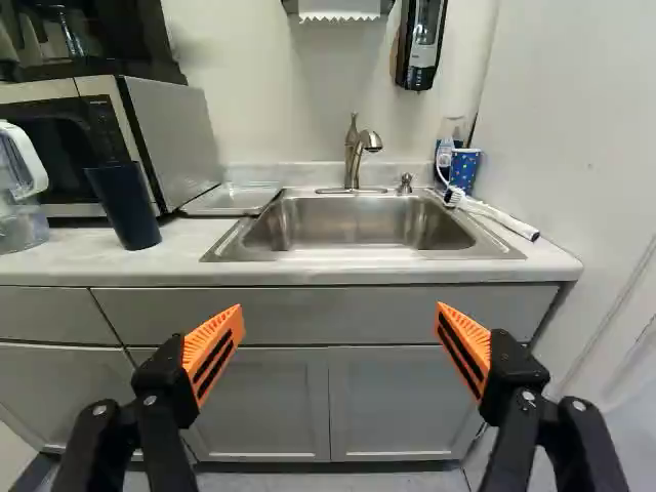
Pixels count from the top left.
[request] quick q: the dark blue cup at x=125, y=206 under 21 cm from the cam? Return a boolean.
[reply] False
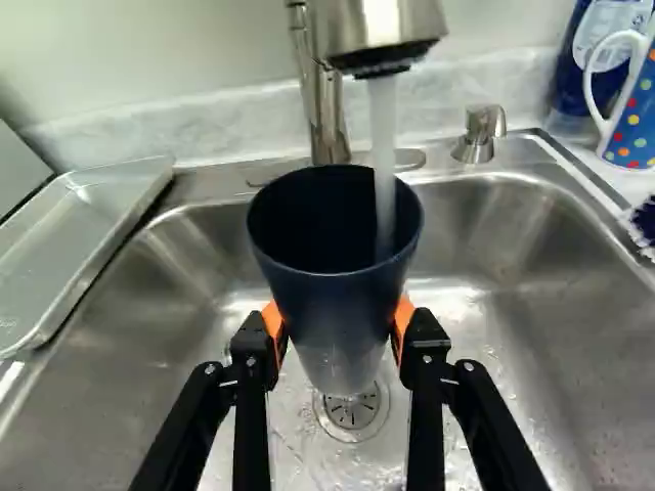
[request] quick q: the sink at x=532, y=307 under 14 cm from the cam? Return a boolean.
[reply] False
